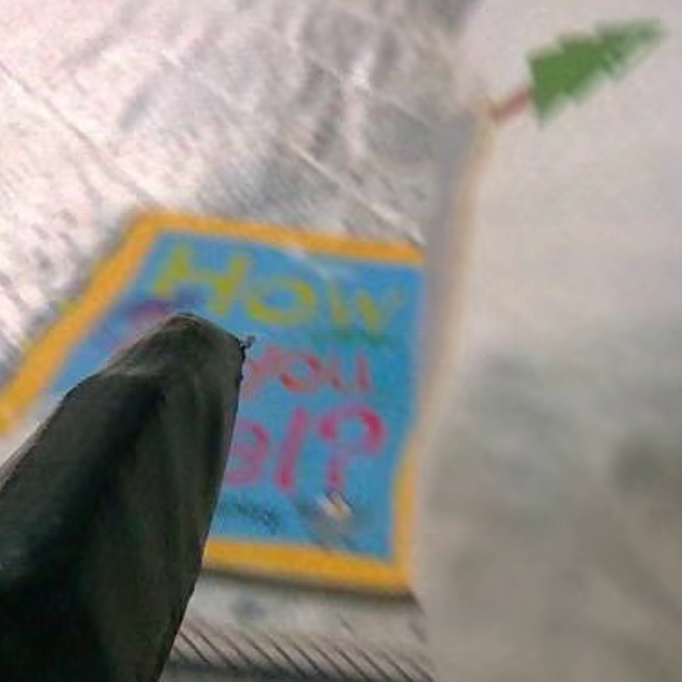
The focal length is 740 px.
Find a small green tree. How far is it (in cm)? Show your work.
Location: (591, 64)
Endpoints: (529, 91), (654, 20)
Size in pixels = √((654 - 529)² + (91 - 20)²) = 144 px
Physical size ≈ 4.4 cm
Distance from the camera = focal length × physical size / size in pixels = 740 × 4.4 / 144 = 22.6 cm
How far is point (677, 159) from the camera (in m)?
0.19
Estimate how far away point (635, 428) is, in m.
0.17
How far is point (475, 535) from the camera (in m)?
0.19
